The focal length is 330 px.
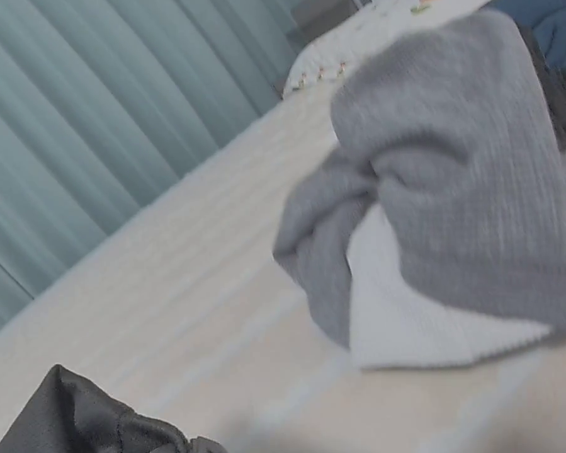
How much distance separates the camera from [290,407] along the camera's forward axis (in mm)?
168

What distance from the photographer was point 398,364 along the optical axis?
0.146m

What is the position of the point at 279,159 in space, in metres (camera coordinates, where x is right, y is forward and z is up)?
(-0.003, 0.550, 0.110)

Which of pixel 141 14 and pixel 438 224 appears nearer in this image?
pixel 438 224

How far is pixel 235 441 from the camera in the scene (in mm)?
161

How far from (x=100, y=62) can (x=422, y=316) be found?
1.303 meters

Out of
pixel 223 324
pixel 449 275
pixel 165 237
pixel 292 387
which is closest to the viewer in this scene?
pixel 449 275

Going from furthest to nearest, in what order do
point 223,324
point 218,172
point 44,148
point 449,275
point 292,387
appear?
point 44,148 → point 218,172 → point 223,324 → point 292,387 → point 449,275

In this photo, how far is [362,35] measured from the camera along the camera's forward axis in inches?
27.26

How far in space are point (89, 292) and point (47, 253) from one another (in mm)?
761

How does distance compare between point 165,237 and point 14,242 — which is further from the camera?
point 14,242

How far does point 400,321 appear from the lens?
0.148 m

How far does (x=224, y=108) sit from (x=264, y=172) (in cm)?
83.4

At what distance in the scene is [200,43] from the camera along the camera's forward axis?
3.849ft

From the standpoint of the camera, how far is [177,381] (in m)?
0.226

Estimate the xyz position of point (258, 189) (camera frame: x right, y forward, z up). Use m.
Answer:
(-0.035, 0.490, 0.054)

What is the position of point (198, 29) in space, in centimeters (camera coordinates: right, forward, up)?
(-28.3, 117.8, 78.1)

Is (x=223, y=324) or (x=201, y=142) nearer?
(x=223, y=324)

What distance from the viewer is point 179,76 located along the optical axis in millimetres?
1165

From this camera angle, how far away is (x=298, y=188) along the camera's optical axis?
280 mm

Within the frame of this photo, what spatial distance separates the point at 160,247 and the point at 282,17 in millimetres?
1286

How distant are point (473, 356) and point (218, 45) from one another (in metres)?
1.385

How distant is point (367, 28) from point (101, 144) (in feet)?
3.130
